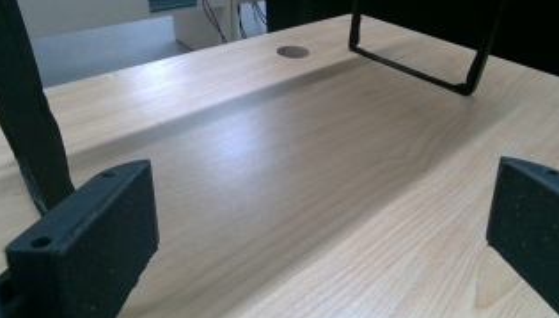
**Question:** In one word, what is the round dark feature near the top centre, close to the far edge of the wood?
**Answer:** Hole

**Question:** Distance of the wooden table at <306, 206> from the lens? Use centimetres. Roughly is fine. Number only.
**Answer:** 39

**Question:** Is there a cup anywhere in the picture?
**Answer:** No, there isn't.

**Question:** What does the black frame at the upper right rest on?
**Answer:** The wooden tabletop.

